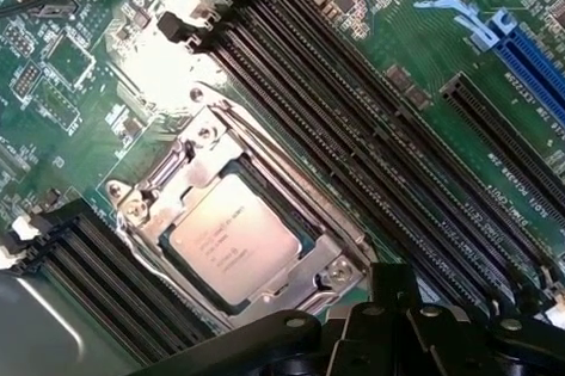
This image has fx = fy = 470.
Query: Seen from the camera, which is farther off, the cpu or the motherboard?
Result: The cpu
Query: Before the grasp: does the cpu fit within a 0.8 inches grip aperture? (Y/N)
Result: N
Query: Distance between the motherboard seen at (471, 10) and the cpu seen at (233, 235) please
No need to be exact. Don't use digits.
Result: Four inches
